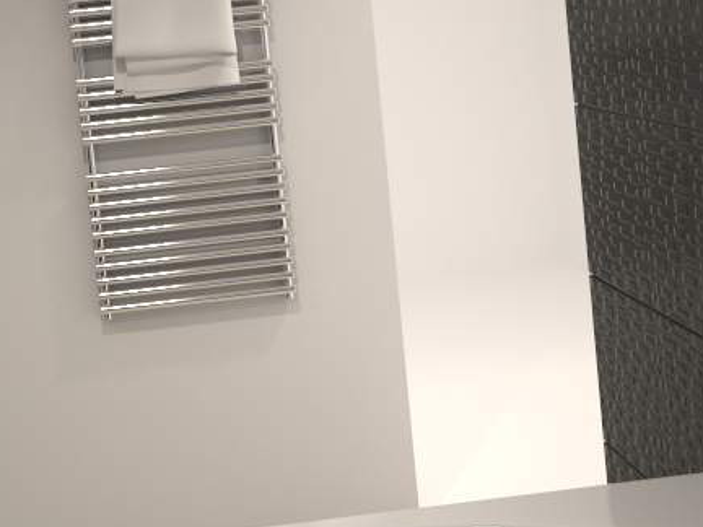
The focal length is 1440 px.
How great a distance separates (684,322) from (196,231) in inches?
66.0

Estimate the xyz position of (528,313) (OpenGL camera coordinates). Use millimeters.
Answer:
(691, -187, -5854)

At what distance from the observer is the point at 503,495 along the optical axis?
3.91m

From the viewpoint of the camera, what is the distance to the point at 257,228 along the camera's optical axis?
11.6 feet

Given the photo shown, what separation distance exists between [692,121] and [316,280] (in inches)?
69.1

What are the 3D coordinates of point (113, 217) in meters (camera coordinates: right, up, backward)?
(-0.57, 0.11, -3.42)

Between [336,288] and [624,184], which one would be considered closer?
[624,184]

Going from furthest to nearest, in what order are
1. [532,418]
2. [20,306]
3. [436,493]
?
[532,418], [436,493], [20,306]

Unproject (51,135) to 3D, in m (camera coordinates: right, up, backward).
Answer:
(-0.72, 0.30, -3.40)

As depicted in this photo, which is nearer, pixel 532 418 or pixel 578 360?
pixel 532 418

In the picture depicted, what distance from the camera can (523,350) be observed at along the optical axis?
209 inches

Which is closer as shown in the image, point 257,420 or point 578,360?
point 257,420

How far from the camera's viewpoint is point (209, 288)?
353 centimetres

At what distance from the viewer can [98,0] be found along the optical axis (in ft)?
11.0

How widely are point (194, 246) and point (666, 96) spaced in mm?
1695

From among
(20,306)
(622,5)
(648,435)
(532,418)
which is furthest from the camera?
(532,418)

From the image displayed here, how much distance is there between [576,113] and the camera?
7.79 ft

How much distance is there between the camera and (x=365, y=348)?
3617 millimetres

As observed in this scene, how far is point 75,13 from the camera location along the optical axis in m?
3.31

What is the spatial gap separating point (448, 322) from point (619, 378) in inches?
135

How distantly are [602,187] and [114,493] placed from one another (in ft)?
5.71

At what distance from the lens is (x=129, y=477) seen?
358 centimetres

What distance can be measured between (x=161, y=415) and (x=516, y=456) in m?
1.13
